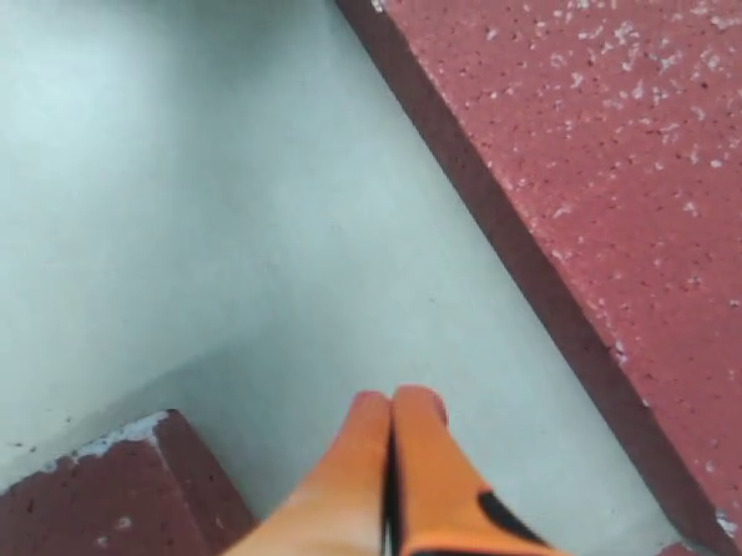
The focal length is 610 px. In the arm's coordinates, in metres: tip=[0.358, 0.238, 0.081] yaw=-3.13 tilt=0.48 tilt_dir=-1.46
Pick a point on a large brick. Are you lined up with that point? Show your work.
Large brick: pixel (647, 187)
Where the gripper would land: (404, 395)
Error right in the image ≈ 0.070 m
Error up in the image ≈ 0.063 m
Image right, in the arm's axes = (cos(yaw), sin(yaw)) = (cos(-3.13), sin(-3.13)) = (-1.000, -0.012)
Image up, in the arm's axes = (-sin(yaw), cos(yaw)) = (0.012, -1.000)
Move = error right * image right + error up * image up = 0.070 * (-1.000, -0.012) + 0.063 * (0.012, -1.000) = (-0.069, -0.064) m
New position = tip + move = (0.358, 0.238) + (-0.069, -0.064) = (0.289, 0.174) m
Distance to move = sqrt((-0.069)^2 + (-0.064)^2) = 0.094 m
Lined up (within 0.02 m)? 0.094 >= 0.02, so no
